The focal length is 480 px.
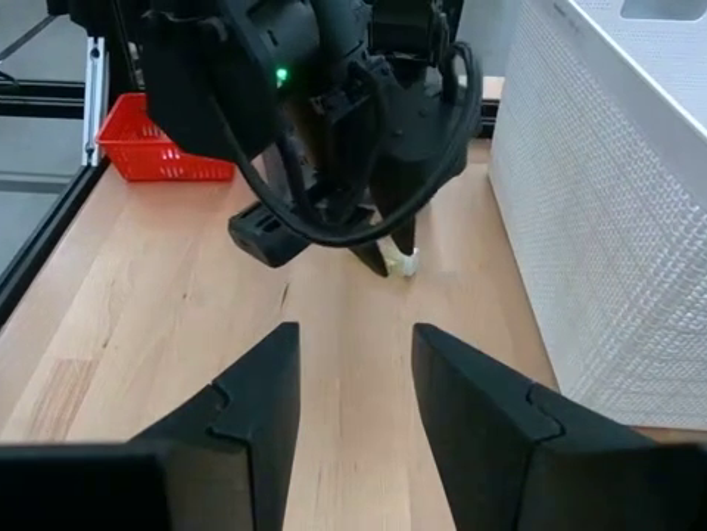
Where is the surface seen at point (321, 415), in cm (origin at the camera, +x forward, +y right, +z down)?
(33.9, -2.3, 10.6)

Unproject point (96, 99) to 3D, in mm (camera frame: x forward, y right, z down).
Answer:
(525, -295, -190)

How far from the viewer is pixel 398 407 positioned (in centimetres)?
34.8

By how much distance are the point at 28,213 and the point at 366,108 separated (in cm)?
198.1

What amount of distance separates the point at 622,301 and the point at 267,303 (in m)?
0.258

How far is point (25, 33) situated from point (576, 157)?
3.358 metres

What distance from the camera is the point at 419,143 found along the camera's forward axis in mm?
263

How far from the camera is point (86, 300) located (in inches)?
15.45

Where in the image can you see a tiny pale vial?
(401, 266)

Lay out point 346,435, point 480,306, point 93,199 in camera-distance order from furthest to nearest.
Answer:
point 93,199
point 480,306
point 346,435

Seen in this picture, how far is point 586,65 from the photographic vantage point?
31.2 centimetres

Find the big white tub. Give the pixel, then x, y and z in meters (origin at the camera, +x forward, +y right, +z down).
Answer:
(644,177), at (0.256, 0.149, -0.045)

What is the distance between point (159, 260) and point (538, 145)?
0.342m

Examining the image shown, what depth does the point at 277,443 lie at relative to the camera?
0.253 feet

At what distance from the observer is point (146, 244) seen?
1.458 ft

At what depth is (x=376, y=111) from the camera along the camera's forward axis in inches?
9.83

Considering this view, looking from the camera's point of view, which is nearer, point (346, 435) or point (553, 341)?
point (346, 435)

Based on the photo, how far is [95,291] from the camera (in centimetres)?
40.0

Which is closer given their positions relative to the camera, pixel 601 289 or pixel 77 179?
pixel 601 289
